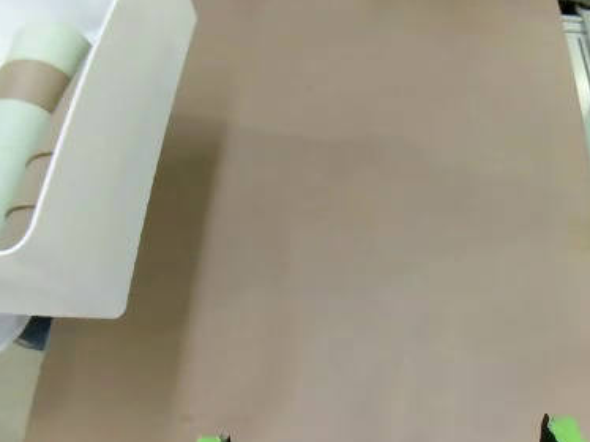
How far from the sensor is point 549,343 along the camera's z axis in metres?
0.50

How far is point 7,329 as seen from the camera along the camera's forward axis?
0.71 m

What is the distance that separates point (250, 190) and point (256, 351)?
0.639ft

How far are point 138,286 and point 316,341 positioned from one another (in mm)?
214

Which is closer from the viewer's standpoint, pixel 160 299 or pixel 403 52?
pixel 160 299

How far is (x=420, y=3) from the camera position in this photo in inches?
31.01

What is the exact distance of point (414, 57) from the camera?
729mm

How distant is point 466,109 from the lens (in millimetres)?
669

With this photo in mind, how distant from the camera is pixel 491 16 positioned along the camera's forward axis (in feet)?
2.47

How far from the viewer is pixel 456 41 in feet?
2.41

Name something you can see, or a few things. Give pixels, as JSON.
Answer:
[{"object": "cups", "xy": [5, 144]}]

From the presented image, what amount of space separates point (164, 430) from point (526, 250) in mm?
411

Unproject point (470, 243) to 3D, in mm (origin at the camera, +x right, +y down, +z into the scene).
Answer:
(182, 22, 574)

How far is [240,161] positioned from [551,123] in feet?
1.24

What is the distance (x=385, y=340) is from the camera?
1.764 feet

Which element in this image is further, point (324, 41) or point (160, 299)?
point (324, 41)

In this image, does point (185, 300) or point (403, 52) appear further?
point (403, 52)

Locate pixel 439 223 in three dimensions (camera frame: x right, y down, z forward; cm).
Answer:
(15.3, 0.1, 59.5)
